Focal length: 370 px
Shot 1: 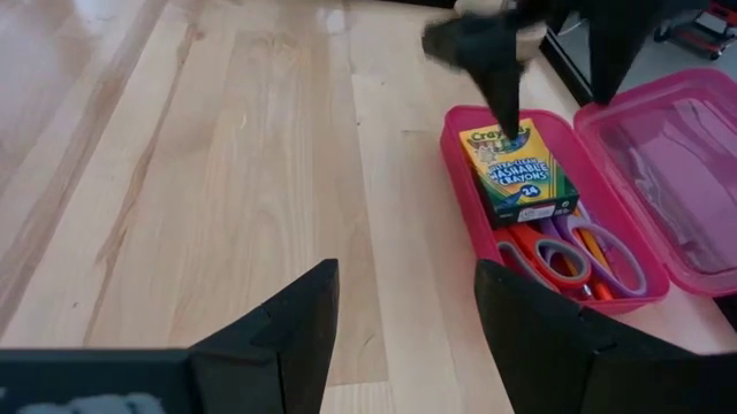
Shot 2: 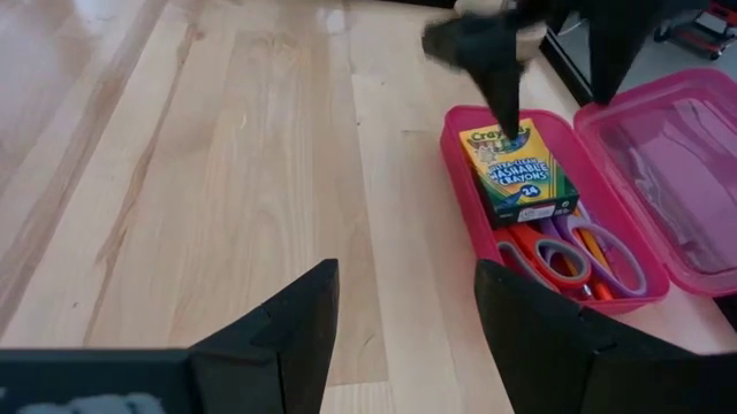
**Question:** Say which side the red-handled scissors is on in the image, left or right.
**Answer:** right

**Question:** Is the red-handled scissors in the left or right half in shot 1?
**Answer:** right

